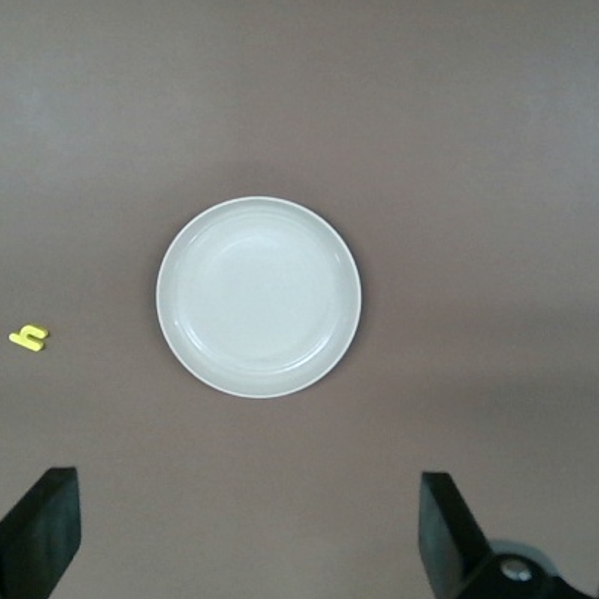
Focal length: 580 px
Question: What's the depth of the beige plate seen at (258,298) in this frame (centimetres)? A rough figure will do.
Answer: 58 centimetres

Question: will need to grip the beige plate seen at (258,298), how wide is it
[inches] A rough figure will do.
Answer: 8 inches

